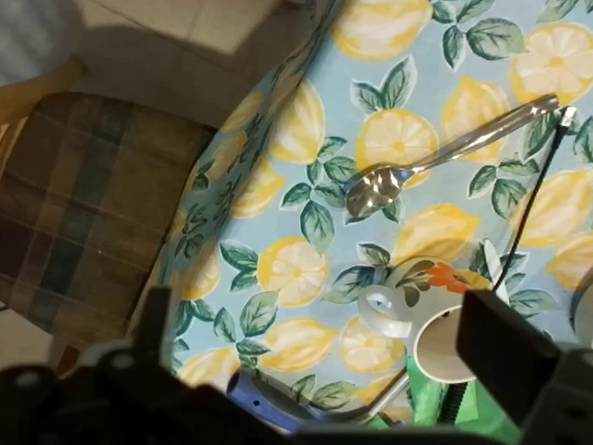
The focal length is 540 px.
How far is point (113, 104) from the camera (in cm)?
78.7
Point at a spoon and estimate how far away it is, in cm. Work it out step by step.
Location: (374, 191)
Edge pixels: (346, 204), (524, 103)
Size in pixels = sqrt((524 - 346)^2 + (204 - 103)^2) = 205 px
Actual size ≈ 18.0 cm
Distance from the camera = focal length * actual size / size in pixels = 540 * 18.0 / 205 = 47.4 cm
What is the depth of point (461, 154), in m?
0.498
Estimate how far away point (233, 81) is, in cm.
115.3
